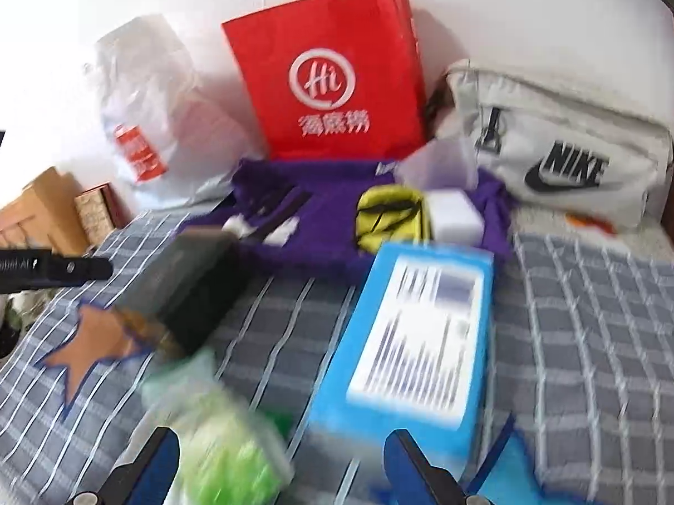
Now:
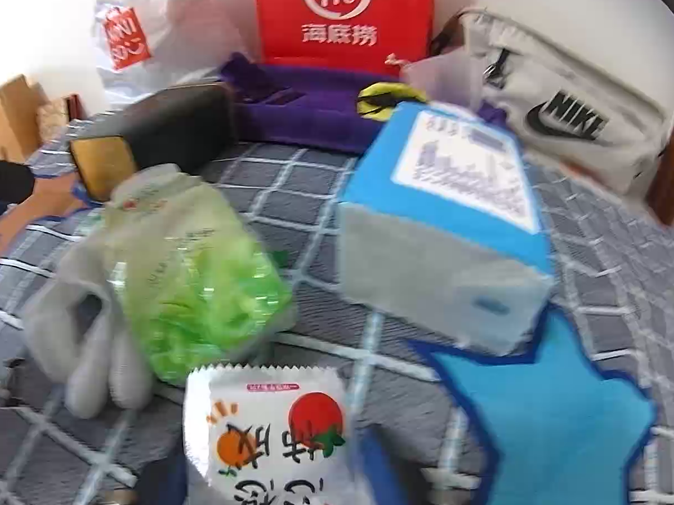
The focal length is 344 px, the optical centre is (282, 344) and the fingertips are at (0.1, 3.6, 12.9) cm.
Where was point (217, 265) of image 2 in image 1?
[234, 463]
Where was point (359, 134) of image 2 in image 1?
[354, 268]
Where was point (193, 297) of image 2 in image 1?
[223, 481]
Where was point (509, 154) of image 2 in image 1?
[474, 302]
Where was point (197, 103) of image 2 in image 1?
[211, 263]
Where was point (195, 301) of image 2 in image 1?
[224, 484]
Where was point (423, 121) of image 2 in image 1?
[397, 278]
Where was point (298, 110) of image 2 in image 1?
[297, 250]
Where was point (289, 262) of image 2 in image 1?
[294, 424]
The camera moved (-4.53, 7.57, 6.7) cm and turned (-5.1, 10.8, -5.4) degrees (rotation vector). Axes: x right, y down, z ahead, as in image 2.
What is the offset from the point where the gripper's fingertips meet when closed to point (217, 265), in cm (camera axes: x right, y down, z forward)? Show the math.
Same point in image 1: (234, 463)
Lens distortion: small
Corrected for the turn = (234, 463) rotated by (5.1, -10.8, 5.4) degrees = (158, 426)
Disparity in y = 426 - 265 = 161 px
Pixels from centre = 426 - 344 = 82 px
Depth = (focal length * move down - pixels from centre * move ahead) / disparity = (344 * 7.57 - 82 * 6.7) / 161 = (2604.08 - 549.4) / 161 = 2054.68 / 161 = 12.8 cm
Right of the camera = (x - centre x) * depth / focal length = (217 - 282) * 12.8 / 344 = -2.4 cm
Down from the camera = (y - centre y) * depth / focal length = (265 - 344) * 12.8 / 344 = -2.9 cm
Offset = (right, down, depth) - fingertips = (-2.4, -2.9, 12.8) - (0.1, 3.6, 12.9) = (-2.5, -6.5, -0.1) cm
Between the fingers? no
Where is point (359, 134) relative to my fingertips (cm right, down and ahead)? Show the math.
Same point in image 1: (354, 268)
Lens distortion: too large to triangulate
Depth by eye ≈ 22.6 cm
Right of the camera ≈ 6.0 cm
Down from the camera ≈ -16.4 cm
Offset = (right, down, depth) - fingertips = (6.0, -16.4, 22.6) - (0.1, 3.6, 12.9) = (5.9, -20.0, 9.7) cm
Between the fingers? no
